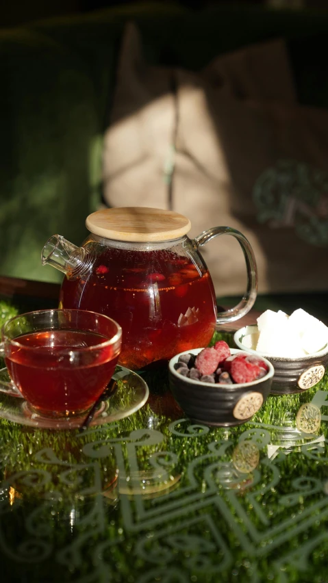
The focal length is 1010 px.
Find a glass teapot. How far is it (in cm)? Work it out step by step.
Location: (146, 281)
Opposite edges: (48, 240), (241, 316)
Span in pixels = √((241 − 48)² + (316 − 240)²) = 207 px
Real span ≈ 18.8 cm
Distance from the camera = focal length × real span ÷ span in pixels = 1010 × 18.8 ÷ 207 = 91.7 cm
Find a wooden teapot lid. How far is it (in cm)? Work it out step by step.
Location: (137, 224)
Opposite edges: (85, 222), (190, 226)
Span in pixels = √((190 − 85)² + (226 − 222)²) = 105 px
Real span ≈ 9.5 cm
Distance from the camera = focal length × real span ÷ span in pixels = 1010 × 9.5 ÷ 105 = 91.4 cm
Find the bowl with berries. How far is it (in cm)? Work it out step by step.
Location: (219, 384)
Opposite edges: (170, 380), (270, 388)
Span in pixels = √((270 − 170)² + (388 − 380)²) = 100 px
Real span ≈ 8.1 cm
Distance from the camera = focal length × real span ÷ span in pixels = 1010 × 8.1 ÷ 100 = 81.8 cm
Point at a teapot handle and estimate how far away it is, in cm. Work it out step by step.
Location: (249, 267)
Opposite edges: (224, 226), (245, 314)
Span in pixels = √((245 − 224)² + (314 − 226)²) = 90 px
Real span ≈ 8.7 cm
Distance from the camera = focal length × real span ÷ span in pixels = 1010 × 8.7 ÷ 90 = 97.6 cm
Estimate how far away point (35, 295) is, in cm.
114.8
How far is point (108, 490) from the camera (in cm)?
76.1
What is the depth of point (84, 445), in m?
0.813
